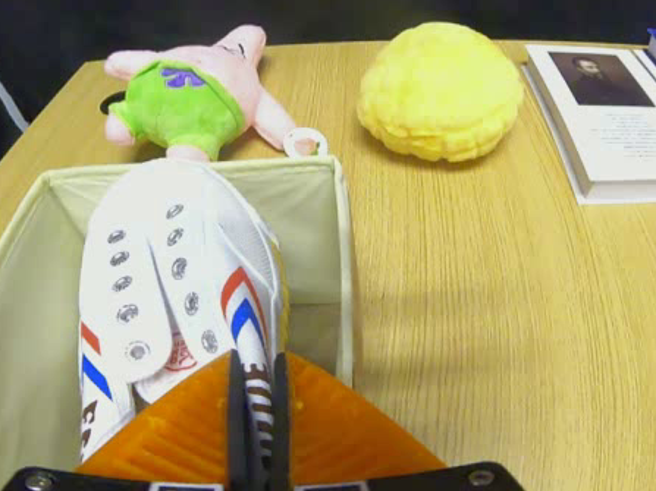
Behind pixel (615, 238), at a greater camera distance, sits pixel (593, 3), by 22 centimetres.
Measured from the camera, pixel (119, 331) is 15 centimetres away.
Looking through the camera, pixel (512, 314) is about 37 centimetres away.
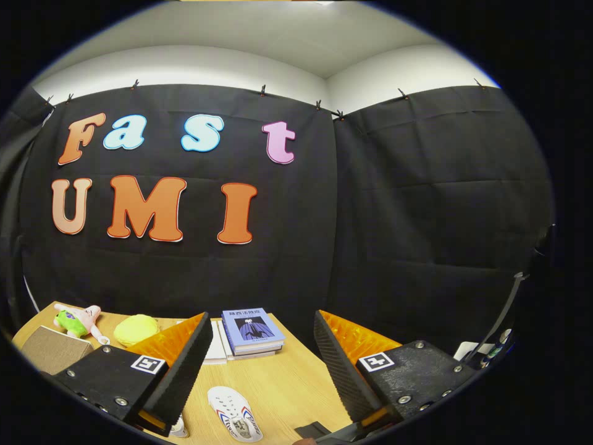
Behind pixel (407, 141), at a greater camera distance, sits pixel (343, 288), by 23 centimetres.
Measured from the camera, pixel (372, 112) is 99 centimetres away.
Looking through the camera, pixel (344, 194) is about 114 centimetres away.
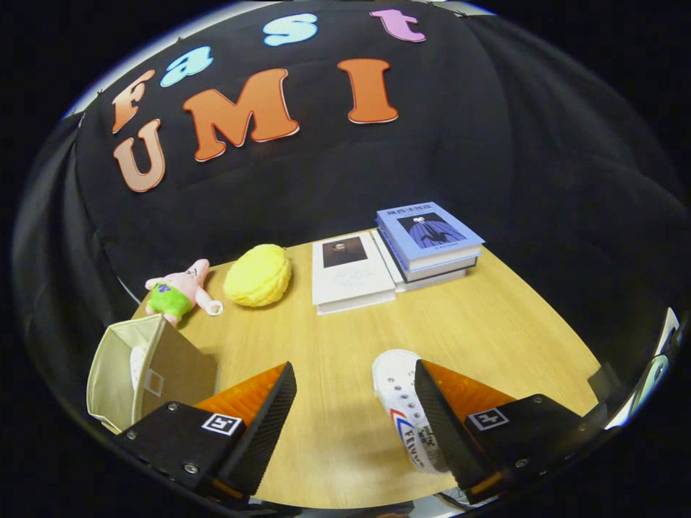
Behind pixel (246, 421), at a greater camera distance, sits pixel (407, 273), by 38 centimetres.
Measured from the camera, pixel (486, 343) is 31 centimetres away.
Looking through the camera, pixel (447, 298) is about 43 centimetres away.
